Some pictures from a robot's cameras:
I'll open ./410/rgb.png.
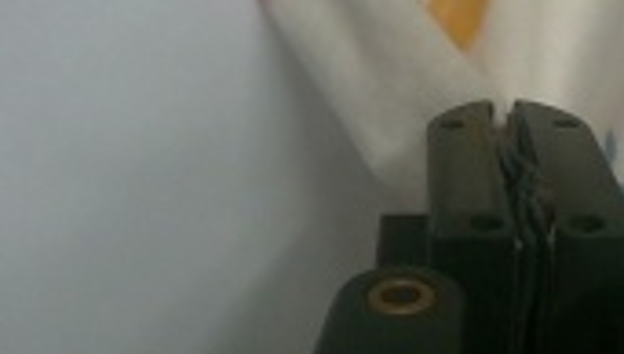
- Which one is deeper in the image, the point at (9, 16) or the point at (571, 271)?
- The point at (9, 16)
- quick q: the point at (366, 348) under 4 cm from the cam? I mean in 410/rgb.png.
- No
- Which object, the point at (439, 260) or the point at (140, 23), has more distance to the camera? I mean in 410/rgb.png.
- The point at (140, 23)
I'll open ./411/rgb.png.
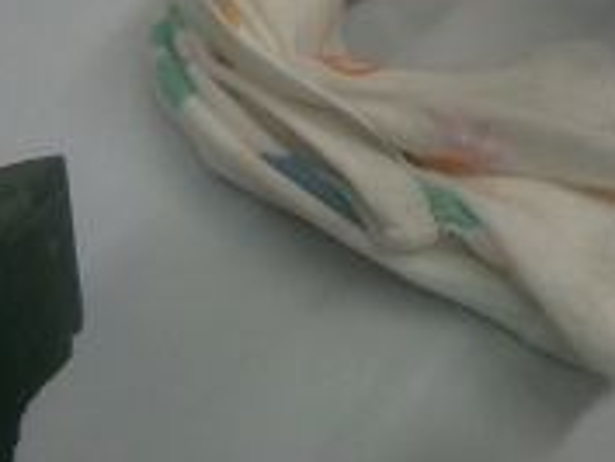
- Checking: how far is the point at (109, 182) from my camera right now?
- About 18.0 cm
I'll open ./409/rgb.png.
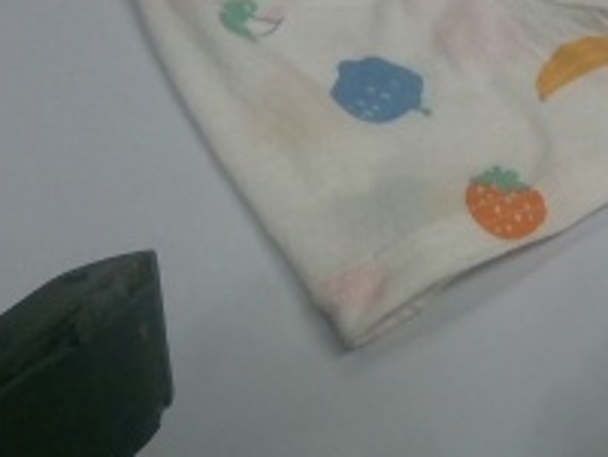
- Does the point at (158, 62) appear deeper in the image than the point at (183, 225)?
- Yes
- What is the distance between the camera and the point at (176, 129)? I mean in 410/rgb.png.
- About 14.7 cm
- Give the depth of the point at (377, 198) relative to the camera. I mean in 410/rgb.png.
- About 13.2 cm
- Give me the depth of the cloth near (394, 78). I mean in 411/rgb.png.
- About 14.9 cm
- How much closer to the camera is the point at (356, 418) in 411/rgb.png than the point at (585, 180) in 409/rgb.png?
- 3.0 cm
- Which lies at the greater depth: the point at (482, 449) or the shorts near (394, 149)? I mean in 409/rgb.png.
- The shorts near (394, 149)
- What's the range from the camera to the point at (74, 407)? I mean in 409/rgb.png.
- About 7.3 cm
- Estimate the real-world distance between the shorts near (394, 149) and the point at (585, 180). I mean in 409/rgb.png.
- About 5.7 cm
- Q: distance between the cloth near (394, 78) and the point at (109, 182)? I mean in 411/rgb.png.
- About 7.3 cm
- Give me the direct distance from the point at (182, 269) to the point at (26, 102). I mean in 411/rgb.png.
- About 6.5 cm
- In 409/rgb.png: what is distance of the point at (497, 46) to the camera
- About 21.8 cm
